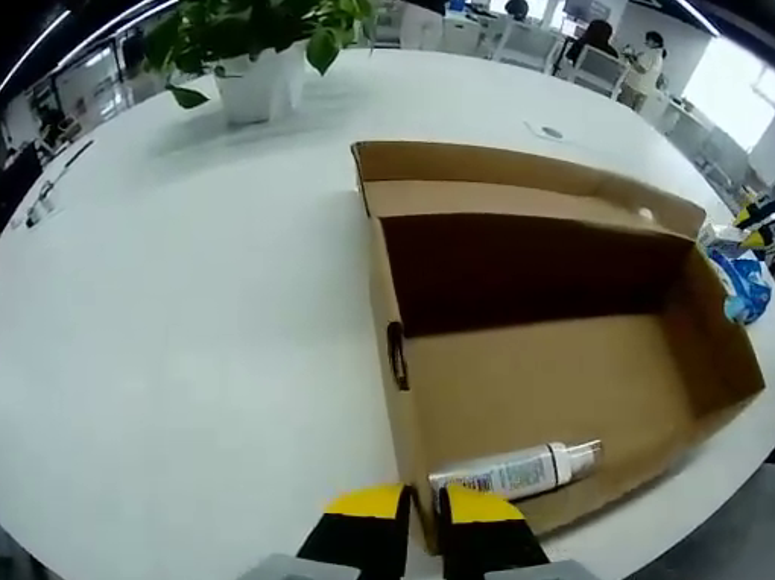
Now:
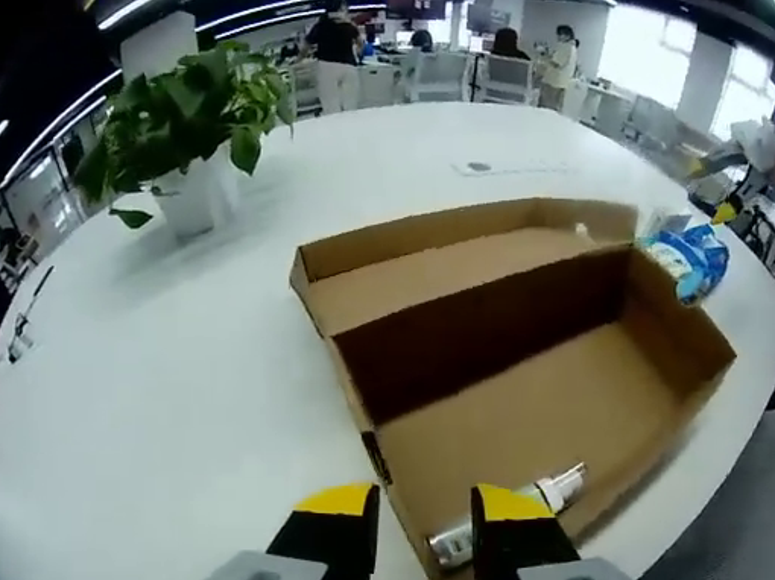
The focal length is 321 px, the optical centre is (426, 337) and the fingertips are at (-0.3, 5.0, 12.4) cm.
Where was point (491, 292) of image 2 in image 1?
[554, 231]
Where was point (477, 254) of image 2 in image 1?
[541, 199]
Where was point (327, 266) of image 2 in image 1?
[381, 169]
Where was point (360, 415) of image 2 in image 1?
[392, 305]
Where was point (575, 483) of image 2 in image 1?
[585, 459]
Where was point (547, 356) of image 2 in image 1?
[585, 324]
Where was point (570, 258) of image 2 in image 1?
[633, 232]
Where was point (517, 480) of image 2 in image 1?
[531, 438]
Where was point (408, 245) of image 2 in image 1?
[471, 172]
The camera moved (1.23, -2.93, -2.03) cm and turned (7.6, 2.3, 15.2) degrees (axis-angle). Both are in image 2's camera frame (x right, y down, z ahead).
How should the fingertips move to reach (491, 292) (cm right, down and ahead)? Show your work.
Match in image 1: (554, 231)
Lens distortion: too large to triangulate
Depth by eye ≈ 21.6 cm
Right of the camera = (x − centre x) × depth / focal length = (491 − 426) × 21.6 / 321 = 4.4 cm
Down from the camera = (y − centre y) × depth / focal length = (292 − 337) × 21.6 / 321 = -3.0 cm
From the fingertips = (right, down, depth) − fingertips = (4.4, -3.0, 21.6) − (-0.3, 5.0, 12.4) = (4.7, -8.0, 9.2) cm
Between the fingers? no
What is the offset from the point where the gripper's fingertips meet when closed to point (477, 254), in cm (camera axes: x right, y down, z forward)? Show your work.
Match in image 1: (541, 199)
Lens distortion: too large to triangulate
Depth by eye ≈ 28.9 cm
Right of the camera ≈ 4.8 cm
Down from the camera ≈ -7.7 cm
From the fingertips = (right, down, depth) − fingertips = (4.8, -7.7, 28.9) − (-0.3, 5.0, 12.4) = (5.1, -12.7, 16.5) cm
Between the fingers? no
